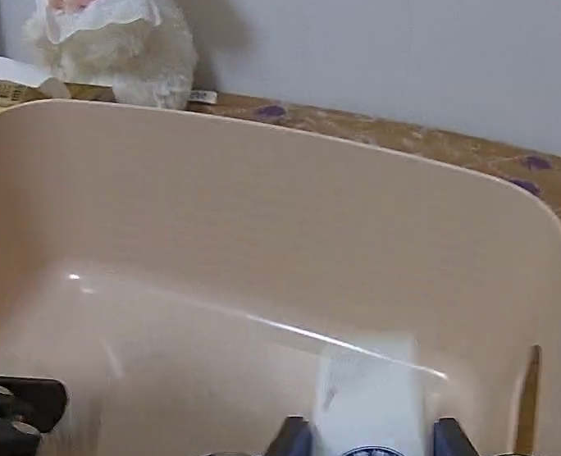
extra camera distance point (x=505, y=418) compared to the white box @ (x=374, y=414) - 3.9 inches
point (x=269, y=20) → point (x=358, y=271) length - 13.4 inches
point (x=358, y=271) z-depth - 12.1 inches
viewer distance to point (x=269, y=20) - 22.1 inches
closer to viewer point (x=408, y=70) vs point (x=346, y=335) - point (x=346, y=335)
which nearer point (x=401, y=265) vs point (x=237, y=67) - point (x=401, y=265)
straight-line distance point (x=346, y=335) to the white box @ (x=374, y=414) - 7.8 inches
